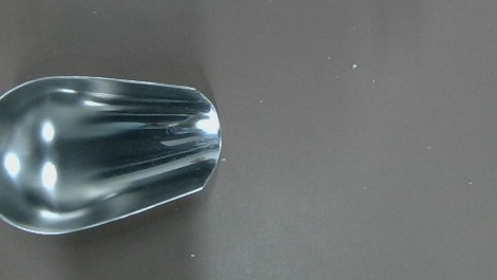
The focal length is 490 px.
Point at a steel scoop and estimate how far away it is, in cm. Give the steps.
Location: (93, 152)
Endpoints: (96, 77), (96, 226)
Span in the image = 226 − 77 = 149 px
True span ≈ 9.5 cm
Distance = focal length × true span / span in the image = 490 × 9.5 / 149 = 31.2 cm
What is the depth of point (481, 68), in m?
0.355
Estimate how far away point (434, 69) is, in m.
0.353
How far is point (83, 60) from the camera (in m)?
0.340
